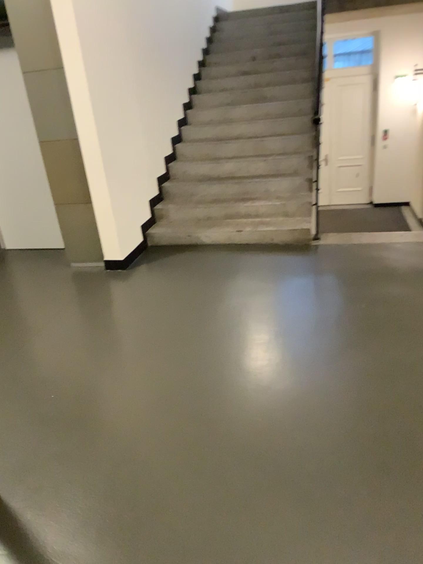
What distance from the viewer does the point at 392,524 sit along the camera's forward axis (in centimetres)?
158

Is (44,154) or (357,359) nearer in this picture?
(357,359)

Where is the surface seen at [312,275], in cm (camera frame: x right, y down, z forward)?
(76, 0, 344)

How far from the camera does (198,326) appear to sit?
292 cm

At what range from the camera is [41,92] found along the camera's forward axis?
3570mm

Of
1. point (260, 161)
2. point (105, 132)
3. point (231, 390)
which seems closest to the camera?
point (231, 390)

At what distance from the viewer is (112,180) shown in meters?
3.78

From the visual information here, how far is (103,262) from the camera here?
3971mm

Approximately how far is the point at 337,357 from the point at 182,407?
2.85 feet

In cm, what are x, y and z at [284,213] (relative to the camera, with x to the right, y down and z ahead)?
(68, -57, 429)

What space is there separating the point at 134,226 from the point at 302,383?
7.45 ft

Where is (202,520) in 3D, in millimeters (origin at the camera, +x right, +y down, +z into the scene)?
(-28, 873, 1666)

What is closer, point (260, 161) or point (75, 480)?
point (75, 480)

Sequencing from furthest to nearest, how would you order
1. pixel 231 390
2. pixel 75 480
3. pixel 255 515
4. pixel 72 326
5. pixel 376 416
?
pixel 72 326 → pixel 231 390 → pixel 376 416 → pixel 75 480 → pixel 255 515

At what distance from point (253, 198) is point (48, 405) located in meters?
2.86

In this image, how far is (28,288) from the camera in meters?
3.75

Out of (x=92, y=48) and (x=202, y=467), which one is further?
(x=92, y=48)

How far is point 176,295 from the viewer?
336 cm

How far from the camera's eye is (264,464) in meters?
1.87

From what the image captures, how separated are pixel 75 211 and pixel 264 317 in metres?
1.92

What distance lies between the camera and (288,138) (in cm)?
492

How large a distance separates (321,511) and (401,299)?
5.60 ft

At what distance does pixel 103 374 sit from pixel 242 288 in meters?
1.23
